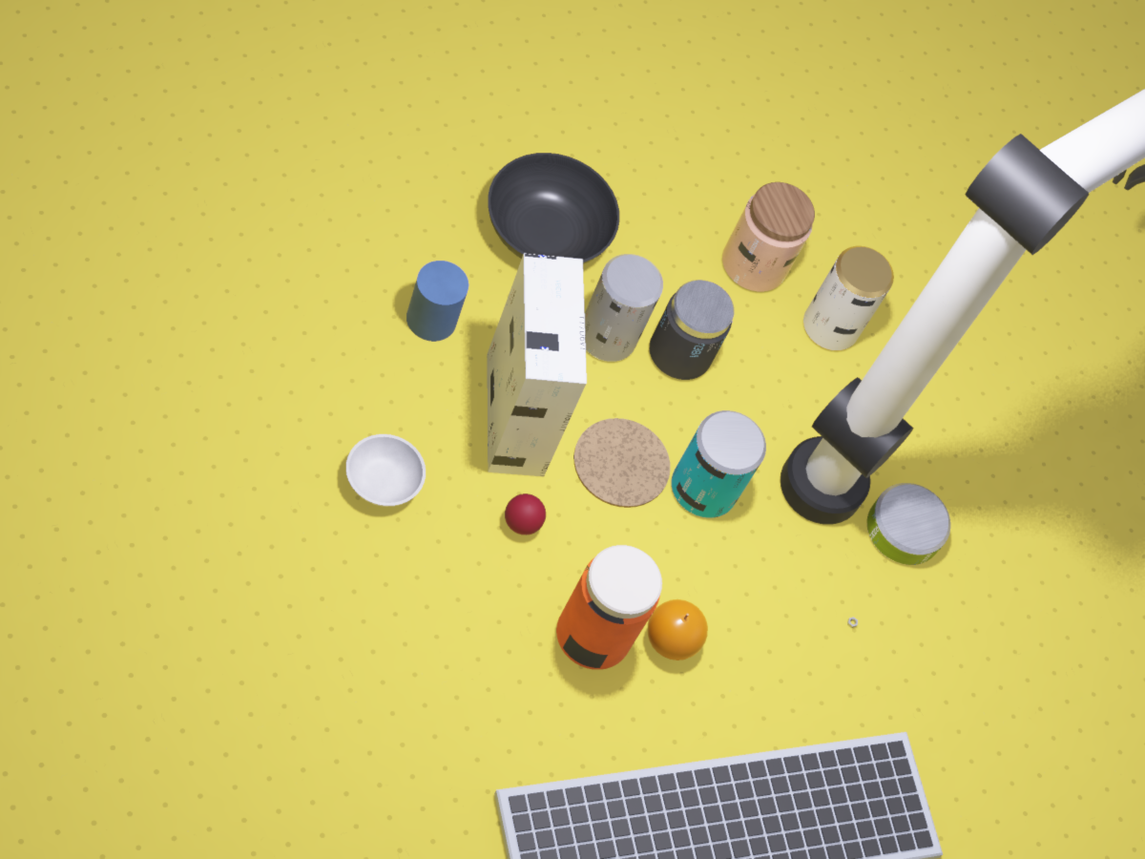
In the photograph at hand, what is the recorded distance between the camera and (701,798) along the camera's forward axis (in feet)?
6.804

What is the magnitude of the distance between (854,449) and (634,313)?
0.271 metres

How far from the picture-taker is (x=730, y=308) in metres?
2.253

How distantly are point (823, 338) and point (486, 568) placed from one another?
48.5 centimetres

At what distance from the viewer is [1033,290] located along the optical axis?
248.8cm

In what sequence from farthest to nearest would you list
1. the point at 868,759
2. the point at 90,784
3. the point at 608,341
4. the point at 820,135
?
the point at 820,135
the point at 608,341
the point at 868,759
the point at 90,784

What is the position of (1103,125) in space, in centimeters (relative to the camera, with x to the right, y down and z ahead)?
(47.1, -26.9, 188.2)

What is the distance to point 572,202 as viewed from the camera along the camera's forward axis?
7.839 feet

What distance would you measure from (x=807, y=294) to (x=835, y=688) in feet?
1.572

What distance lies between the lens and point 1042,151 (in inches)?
72.24

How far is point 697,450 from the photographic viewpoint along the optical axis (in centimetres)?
216.1

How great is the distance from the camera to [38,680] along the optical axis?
200.2 cm

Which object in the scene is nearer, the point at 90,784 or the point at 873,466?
the point at 90,784

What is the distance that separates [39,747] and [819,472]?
836mm

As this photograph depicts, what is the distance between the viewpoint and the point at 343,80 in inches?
95.00

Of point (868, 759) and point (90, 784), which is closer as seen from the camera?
point (90, 784)

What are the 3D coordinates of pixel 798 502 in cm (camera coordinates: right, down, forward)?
(24.0, 7.8, 225.4)
